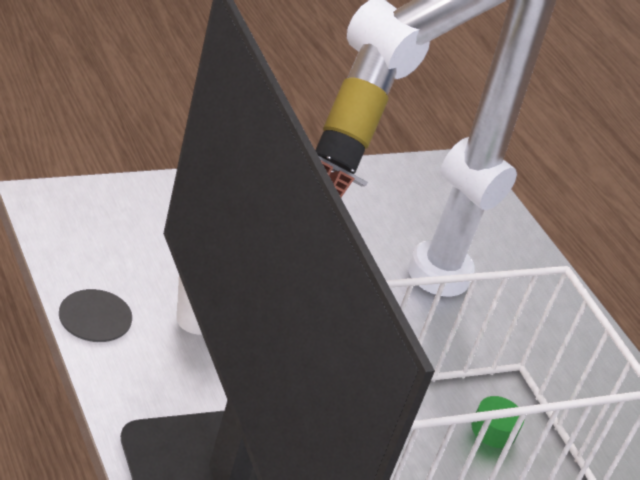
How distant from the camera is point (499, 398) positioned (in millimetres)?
1686

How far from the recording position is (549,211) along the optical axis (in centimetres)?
360.4

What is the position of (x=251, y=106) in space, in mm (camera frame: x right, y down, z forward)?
(-69, -134, 1309)

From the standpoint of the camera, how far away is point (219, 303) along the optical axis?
1424 mm

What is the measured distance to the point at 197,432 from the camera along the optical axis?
5.081ft

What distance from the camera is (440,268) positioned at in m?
1.859

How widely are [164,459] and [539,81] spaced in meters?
2.894

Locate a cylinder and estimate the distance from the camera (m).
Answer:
(496, 426), 1.645 m

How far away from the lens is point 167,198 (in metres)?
1.892

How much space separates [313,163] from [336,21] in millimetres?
3030

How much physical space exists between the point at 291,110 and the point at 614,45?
3451 mm

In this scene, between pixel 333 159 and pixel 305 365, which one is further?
pixel 333 159

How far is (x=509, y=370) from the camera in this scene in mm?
1772

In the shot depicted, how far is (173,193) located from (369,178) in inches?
21.89

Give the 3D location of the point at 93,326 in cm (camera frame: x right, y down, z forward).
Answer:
(-28.7, 11.0, 165.1)

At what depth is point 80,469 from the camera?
2.535 meters

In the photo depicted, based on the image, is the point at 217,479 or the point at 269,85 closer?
the point at 269,85

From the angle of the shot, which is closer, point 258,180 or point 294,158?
point 294,158
